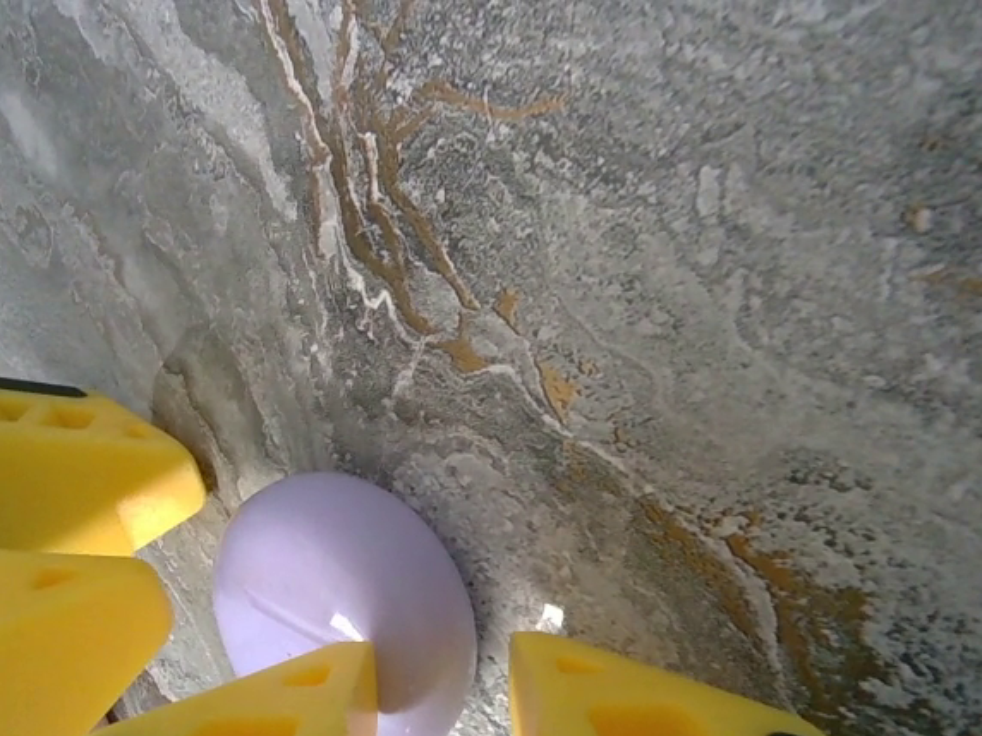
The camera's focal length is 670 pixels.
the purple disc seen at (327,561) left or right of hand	Left
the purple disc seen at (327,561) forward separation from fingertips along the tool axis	1.1 centimetres
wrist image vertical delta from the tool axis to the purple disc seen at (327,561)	Up: 0.9 centimetres
